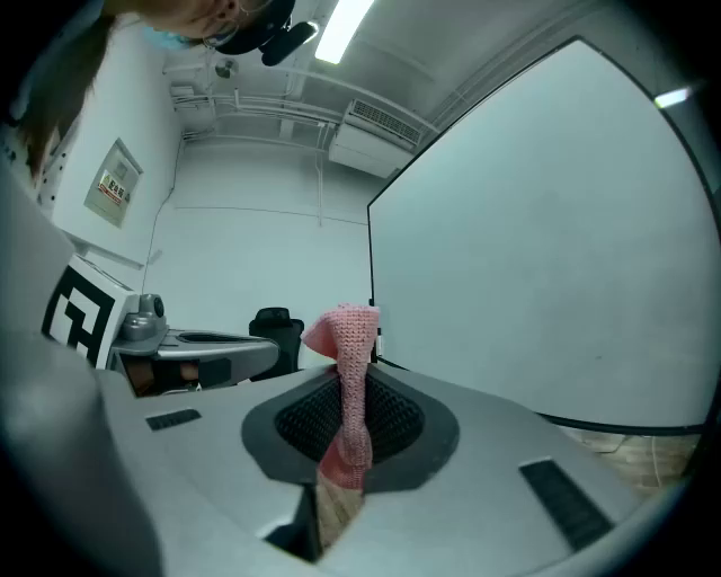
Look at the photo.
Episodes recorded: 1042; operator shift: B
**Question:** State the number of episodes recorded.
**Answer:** 1042 episodes

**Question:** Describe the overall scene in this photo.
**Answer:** A wide fisheye view shows a room with pale walls, exposed pipes along the ceiling and a large blank white board on the right. In the foreground is a grey device with dark textured parts, with a pink knitted-looking piece of fabric at its centre. Part of a person wearing a dark cap is visible at the top left, and a white box with a black square pattern sits on the left.

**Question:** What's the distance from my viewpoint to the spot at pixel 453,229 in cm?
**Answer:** 48.1 cm

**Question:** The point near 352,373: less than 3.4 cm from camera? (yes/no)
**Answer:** no

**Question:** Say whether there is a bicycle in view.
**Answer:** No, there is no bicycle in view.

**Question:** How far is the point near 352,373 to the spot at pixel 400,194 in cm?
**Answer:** 80.4 cm

